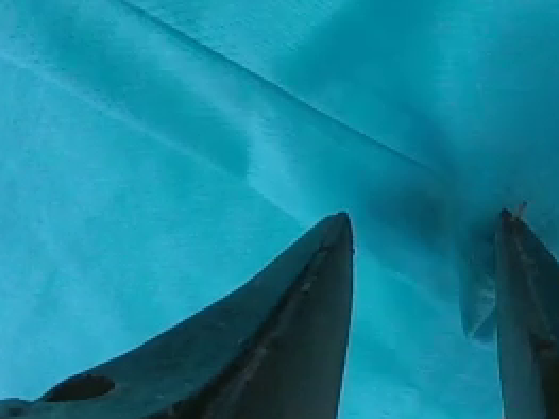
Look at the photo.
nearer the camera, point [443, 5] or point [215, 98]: point [443, 5]
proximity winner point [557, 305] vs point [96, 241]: point [557, 305]
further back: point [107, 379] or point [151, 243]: point [151, 243]
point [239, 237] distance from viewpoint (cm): 18
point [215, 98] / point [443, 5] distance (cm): 5
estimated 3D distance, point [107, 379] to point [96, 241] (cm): 11
